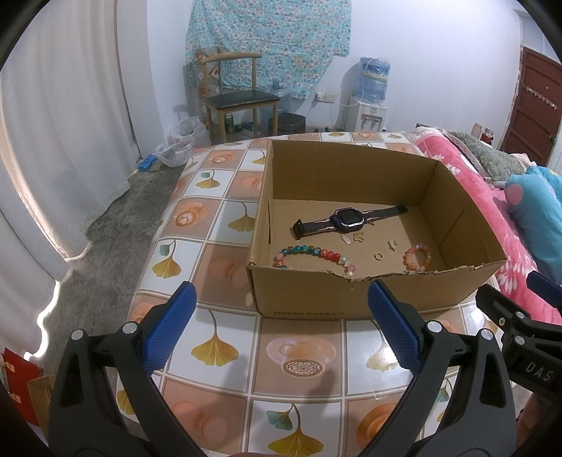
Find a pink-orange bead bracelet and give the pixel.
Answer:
[417,256]

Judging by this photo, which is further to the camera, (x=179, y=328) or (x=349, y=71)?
(x=349, y=71)

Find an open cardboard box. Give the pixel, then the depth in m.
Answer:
(351, 299), 0.181 m

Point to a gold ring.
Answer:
(378,255)

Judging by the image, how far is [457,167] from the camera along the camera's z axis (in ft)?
1.477

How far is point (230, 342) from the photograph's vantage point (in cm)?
21.0

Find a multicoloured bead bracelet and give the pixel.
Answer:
[312, 253]

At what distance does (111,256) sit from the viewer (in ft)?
2.620

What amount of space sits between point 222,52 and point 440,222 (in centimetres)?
191.3

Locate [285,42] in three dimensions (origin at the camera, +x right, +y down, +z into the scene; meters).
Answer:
(0.024, -1.460, 1.281)

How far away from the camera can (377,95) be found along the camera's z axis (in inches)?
54.55

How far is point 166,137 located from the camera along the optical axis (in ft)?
4.405

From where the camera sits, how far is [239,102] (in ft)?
3.594

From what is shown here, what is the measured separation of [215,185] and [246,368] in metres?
0.331

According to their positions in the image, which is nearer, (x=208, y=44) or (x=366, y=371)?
(x=366, y=371)

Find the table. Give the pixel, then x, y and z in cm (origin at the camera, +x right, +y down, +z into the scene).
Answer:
[218,225], at (-10.3, 0.2, 33.4)

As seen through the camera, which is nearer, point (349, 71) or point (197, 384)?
point (197, 384)

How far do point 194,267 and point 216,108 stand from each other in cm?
105.6

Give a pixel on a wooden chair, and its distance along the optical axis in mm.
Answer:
[239,94], 1227 mm

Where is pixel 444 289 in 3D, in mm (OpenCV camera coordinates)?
(179, 73, 180)

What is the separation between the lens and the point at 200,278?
0.265 metres

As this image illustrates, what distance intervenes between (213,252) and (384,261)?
0.250 m

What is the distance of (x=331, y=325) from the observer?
0.227m
